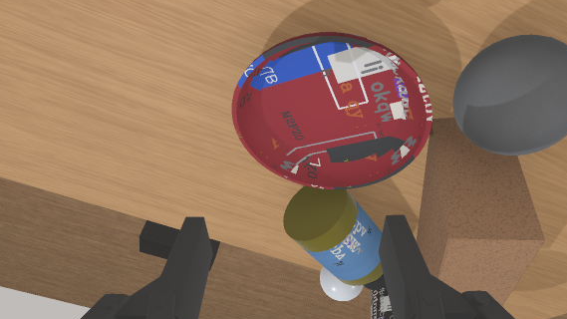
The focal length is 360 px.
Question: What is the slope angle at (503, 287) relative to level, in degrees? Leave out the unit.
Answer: 0

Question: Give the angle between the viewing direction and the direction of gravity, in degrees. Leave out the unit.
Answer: 48

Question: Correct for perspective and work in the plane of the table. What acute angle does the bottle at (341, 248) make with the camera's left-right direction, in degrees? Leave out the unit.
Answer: 55

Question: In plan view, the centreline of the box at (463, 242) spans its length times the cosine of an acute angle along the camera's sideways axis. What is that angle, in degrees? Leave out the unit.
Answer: 77

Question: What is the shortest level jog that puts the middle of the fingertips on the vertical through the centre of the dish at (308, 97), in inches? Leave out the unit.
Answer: 0.3

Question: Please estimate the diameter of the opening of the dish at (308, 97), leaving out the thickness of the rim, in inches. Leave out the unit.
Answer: 3.8

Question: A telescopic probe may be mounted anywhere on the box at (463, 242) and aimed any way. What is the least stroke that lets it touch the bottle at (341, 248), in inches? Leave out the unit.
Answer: 0.7

